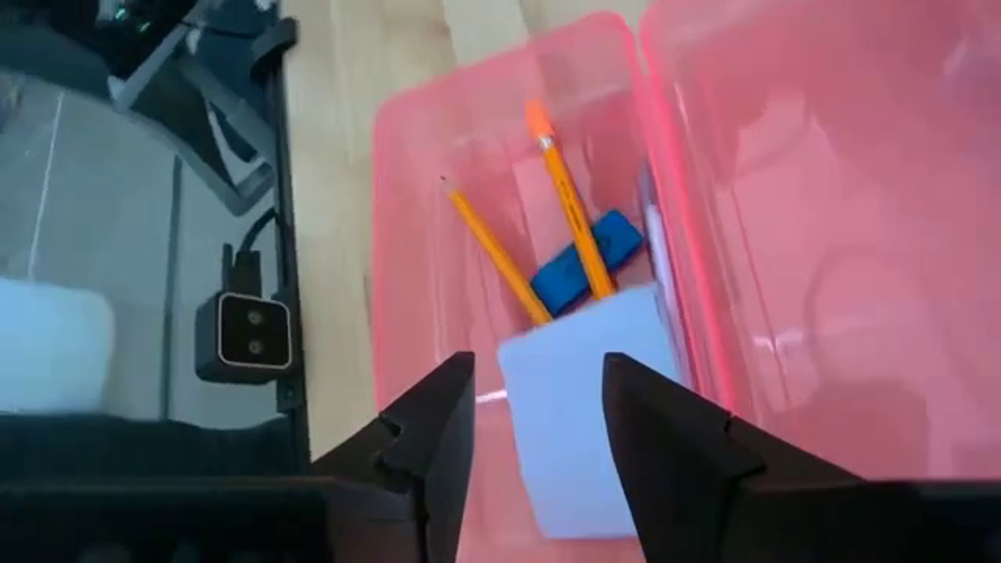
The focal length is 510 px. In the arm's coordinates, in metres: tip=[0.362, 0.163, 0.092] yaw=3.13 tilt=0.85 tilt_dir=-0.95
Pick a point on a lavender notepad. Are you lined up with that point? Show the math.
Lavender notepad: at (587, 398)
Spot straight below the gripper: (673, 399)
Gap right in the picture ≈ -0.024 m
Gap up in the picture ≈ 0.000 m
Picture right, in the arm's axes = (cos(yaw), sin(yaw)) = (cos(3.13), sin(3.13)) = (-1.000, 0.012)
Picture up, in the arm's axes = (-sin(yaw), cos(yaw)) = (-0.012, -1.000)
Move = gap right × picture right + gap up × picture up = -0.024 × (-1.000, 0.012) + 0.000 × (-0.012, -1.000) = (0.024, 0.000) m
New position = tip + move = (0.362, 0.163) + (0.024, 0.000) = (0.386, 0.163) m
Distance to move = √(0.024² + 0.000²) = 0.024 m
Lined up (within 0.02 m)? 0.024 ≥ 0.02, so no
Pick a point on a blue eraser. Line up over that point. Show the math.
Blue eraser: at (620, 240)
Spot straight below the gripper: (673, 399)
Gap right in the picture ≈ -0.014 m
Gap up in the picture ≈ 0.064 m
Picture right, in the arm's axes = (cos(yaw), sin(yaw)) = (cos(3.13), sin(3.13)) = (-1.000, 0.012)
Picture up, in the arm's axes = (-sin(yaw), cos(yaw)) = (-0.012, -1.000)
Move = gap right × picture right + gap up × picture up = -0.014 × (-1.000, 0.012) + 0.064 × (-0.012, -1.000) = (0.013, -0.064) m
New position = tip + move = (0.362, 0.163) + (0.013, -0.064) = (0.375, 0.099) m
Distance to move = √(0.013² + (-0.064)²) = 0.065 m
Lined up before the move (within 0.02 m)? 0.065 ≥ 0.02, so no
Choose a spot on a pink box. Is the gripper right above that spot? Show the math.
Pink box: at (516, 94)
Spot straight below the gripper: (673, 399)
Gap right in the picture ≈ -0.065 m
Gap up in the picture ≈ 0.159 m
Picture right, in the arm's axes = (cos(yaw), sin(yaw)) = (cos(3.13), sin(3.13)) = (-1.000, 0.012)
Picture up, in the arm's axes = (-sin(yaw), cos(yaw)) = (-0.012, -1.000)
Move = gap right × picture right + gap up × picture up = -0.065 × (-1.000, 0.012) + 0.159 × (-0.012, -1.000) = (0.063, -0.160) m
New position = tip + move = (0.362, 0.163) + (0.063, -0.160) = (0.425, 0.003) m
Distance to move = √(0.063² + (-0.160)²) = 0.172 m
Lined up (within 0.02 m)? 0.172 ≥ 0.02, so no
